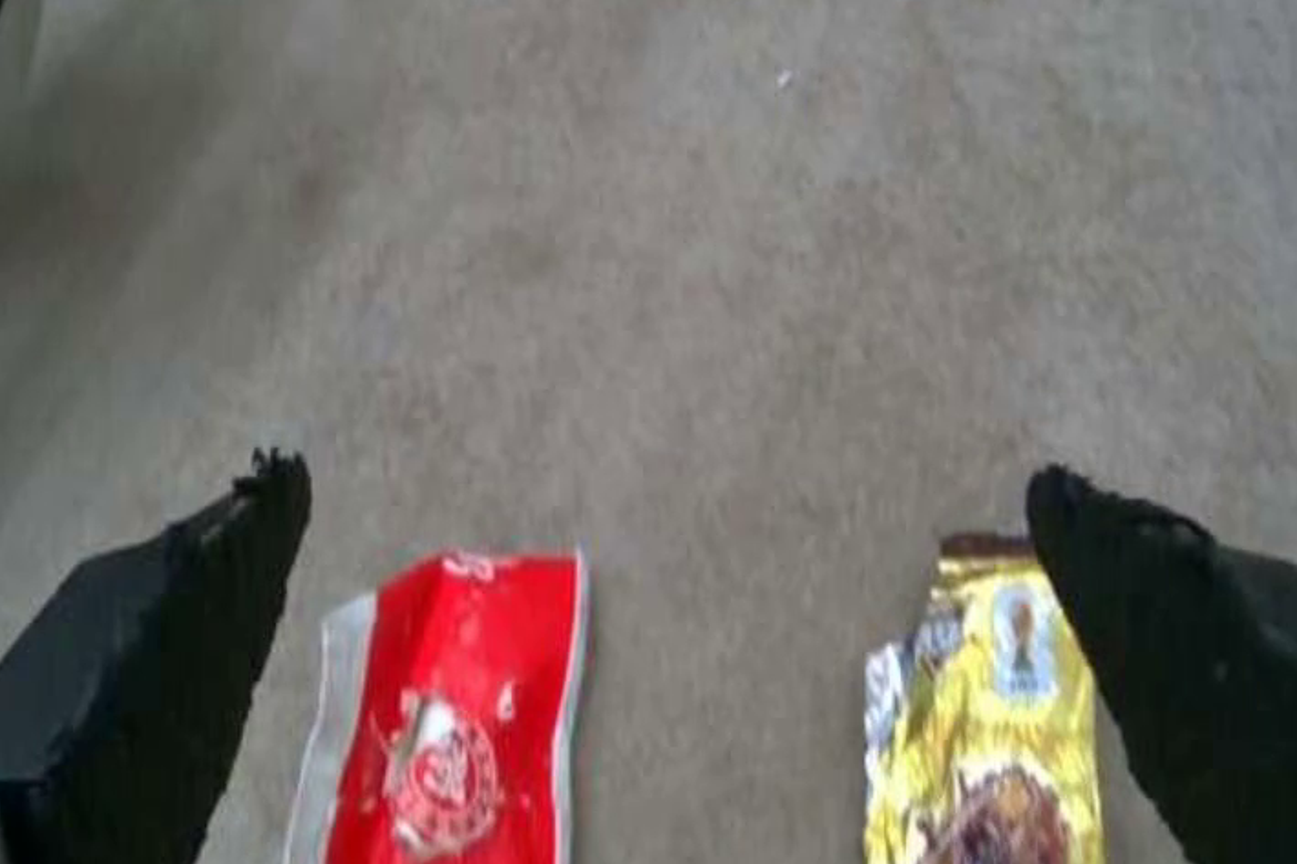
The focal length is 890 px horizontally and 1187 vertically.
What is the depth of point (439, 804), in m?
0.302
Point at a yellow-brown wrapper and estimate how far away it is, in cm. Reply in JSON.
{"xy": [991, 821], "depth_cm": 29.1}
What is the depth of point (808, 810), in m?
0.317
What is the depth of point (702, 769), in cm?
33.2
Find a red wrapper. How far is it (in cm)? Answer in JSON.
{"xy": [453, 802], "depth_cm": 30.4}
